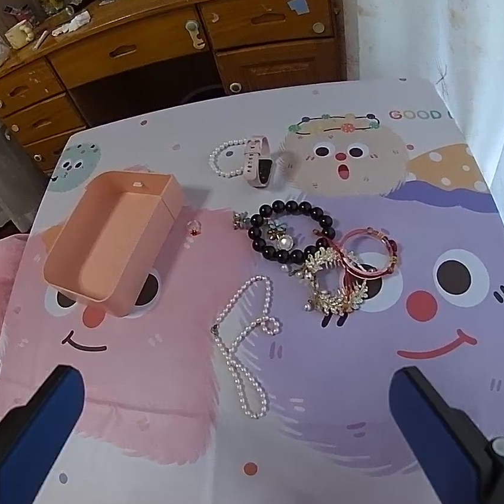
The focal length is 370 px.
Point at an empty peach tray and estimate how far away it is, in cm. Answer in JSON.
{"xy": [111, 243], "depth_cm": 46.2}
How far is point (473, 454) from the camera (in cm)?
6.3
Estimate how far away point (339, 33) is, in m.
0.819
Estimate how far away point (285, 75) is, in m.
0.938
